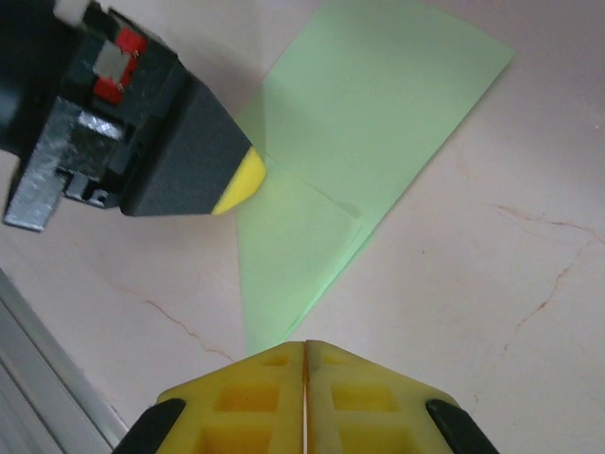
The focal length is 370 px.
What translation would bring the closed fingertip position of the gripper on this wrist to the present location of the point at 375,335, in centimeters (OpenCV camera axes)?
(3.4, 1.7, 7.9)

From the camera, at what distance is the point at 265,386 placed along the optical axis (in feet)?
0.234

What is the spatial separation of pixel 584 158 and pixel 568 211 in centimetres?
2.3

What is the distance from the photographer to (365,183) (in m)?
0.180

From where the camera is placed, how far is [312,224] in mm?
187

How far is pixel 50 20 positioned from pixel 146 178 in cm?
5.5

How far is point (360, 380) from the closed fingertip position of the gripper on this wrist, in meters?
0.025

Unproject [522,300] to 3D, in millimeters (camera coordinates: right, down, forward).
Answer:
(93, 31, 155)

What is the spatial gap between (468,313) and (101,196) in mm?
159

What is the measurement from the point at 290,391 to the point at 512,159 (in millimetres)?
145

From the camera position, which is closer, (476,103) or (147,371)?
(476,103)

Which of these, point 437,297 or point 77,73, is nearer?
point 77,73

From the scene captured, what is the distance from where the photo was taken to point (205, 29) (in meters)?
0.218

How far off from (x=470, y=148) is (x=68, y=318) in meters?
0.251

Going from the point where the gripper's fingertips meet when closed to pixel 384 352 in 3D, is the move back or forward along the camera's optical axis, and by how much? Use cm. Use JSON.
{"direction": "forward", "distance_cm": 7.7}

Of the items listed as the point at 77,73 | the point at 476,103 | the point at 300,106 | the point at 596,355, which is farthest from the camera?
the point at 300,106

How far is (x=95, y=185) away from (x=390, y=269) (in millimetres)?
129

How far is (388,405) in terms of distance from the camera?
69 millimetres

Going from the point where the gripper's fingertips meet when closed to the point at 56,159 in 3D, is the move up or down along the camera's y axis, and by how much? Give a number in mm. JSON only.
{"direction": "up", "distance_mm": 52}

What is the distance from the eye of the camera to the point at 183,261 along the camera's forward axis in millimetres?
209

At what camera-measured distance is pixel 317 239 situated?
0.185 m

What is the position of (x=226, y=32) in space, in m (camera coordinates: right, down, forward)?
(-0.043, -0.112, 0.213)

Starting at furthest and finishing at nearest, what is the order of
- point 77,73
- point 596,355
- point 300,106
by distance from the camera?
point 300,106 → point 596,355 → point 77,73

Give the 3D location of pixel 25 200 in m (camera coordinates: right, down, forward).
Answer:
(-0.078, -0.007, 0.104)

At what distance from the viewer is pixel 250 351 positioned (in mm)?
192

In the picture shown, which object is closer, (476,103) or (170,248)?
(476,103)

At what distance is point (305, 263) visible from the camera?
7.33 inches
